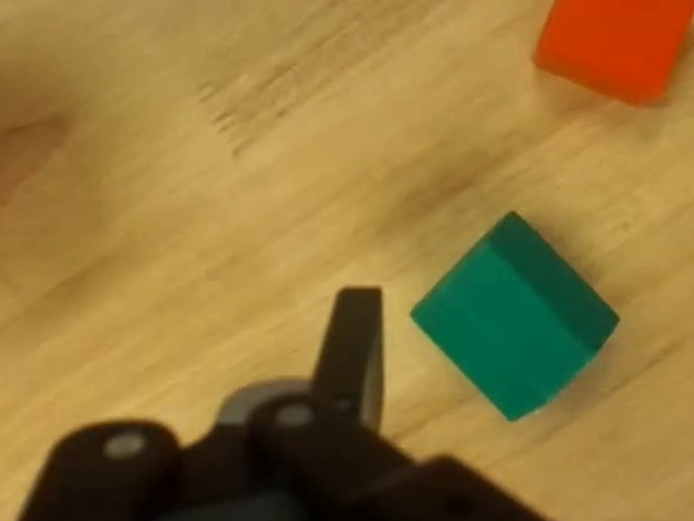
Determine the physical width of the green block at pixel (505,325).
38 millimetres
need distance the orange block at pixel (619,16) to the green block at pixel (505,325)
79 millimetres
